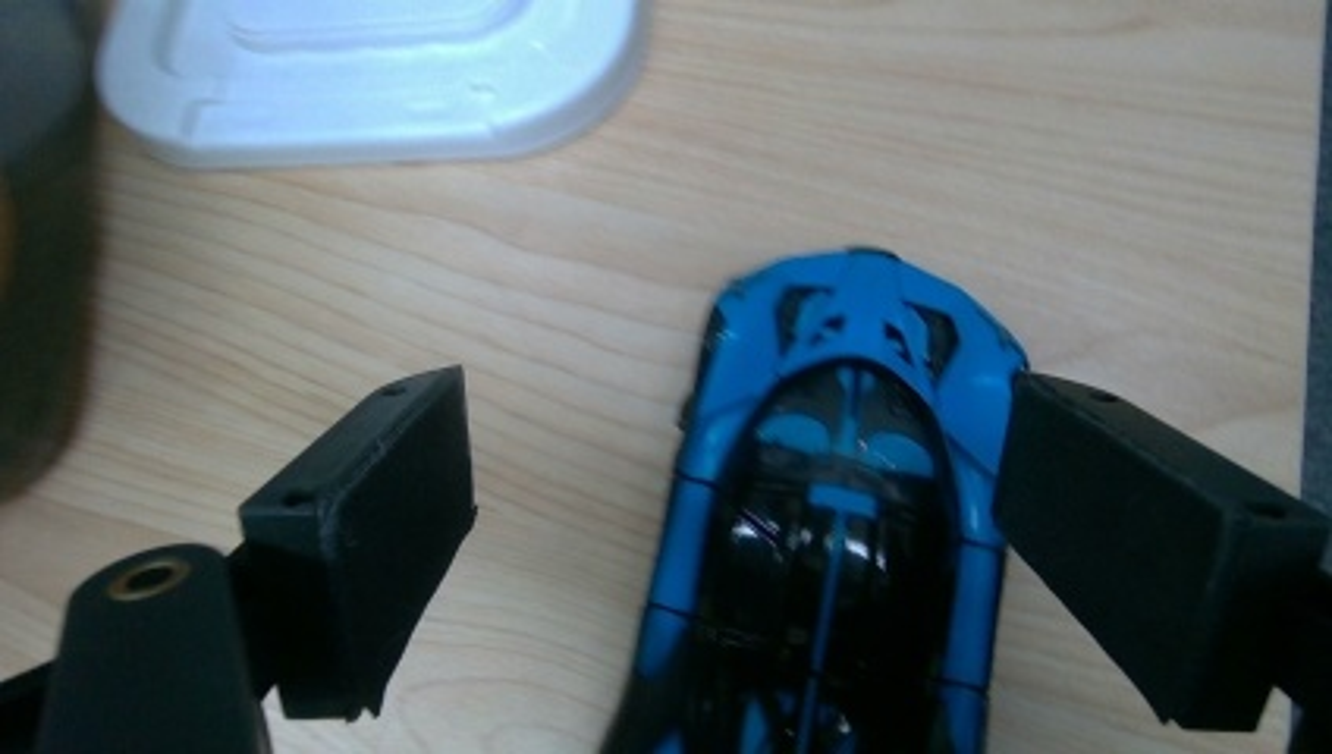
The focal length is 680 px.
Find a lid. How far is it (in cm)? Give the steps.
Location: (362, 80)
Endpoints: (98, 84), (633, 84)
Span in the image = 633 - 98 = 535 px
Real span ≈ 16.3 cm
Distance = focal length * real span / span in the image = 680 * 16.3 / 535 = 20.7 cm
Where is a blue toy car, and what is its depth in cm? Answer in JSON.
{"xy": [834, 519], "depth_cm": 12.3}
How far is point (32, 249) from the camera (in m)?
0.201
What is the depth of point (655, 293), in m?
0.175
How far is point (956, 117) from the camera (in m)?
0.184
